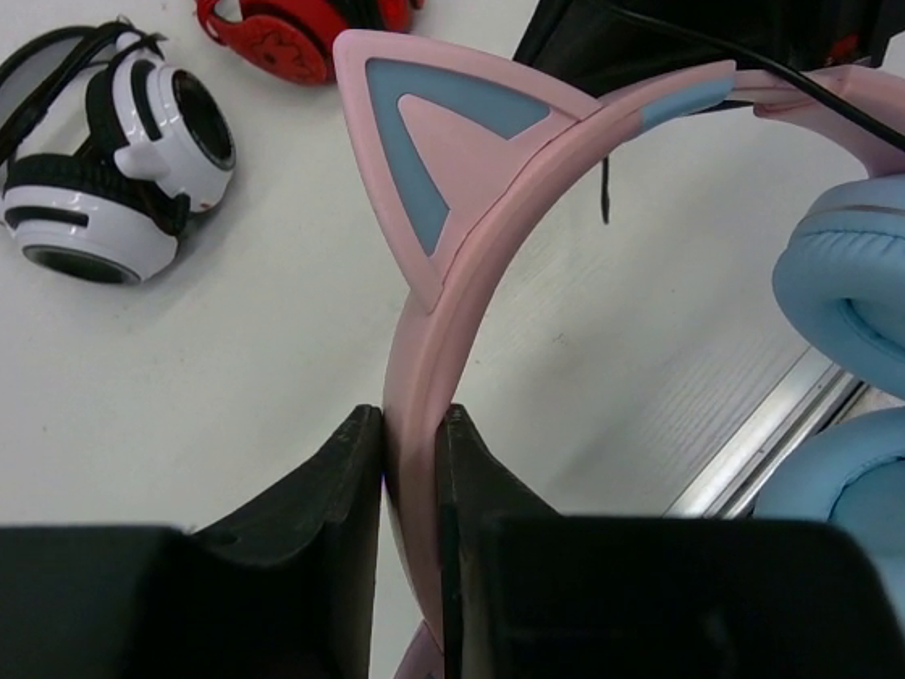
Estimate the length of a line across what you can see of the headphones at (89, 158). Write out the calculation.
Physical size ≈ 13.6 cm
Edges: (16, 241), (172, 67)
Size in pixels = sqrt((172 - 16)^2 + (241 - 67)^2) = 234 px
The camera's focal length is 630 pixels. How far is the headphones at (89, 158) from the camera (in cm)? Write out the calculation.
Distance = focal length * physical size / size in pixels = 630 * 13.6 / 234 = 36.6 cm
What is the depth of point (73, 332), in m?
0.43
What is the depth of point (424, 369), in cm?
12.3
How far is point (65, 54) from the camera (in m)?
0.45
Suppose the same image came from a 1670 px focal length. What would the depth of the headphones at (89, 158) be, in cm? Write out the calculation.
Distance = focal length * physical size / size in pixels = 1670 * 13.6 / 234 = 97.1 cm
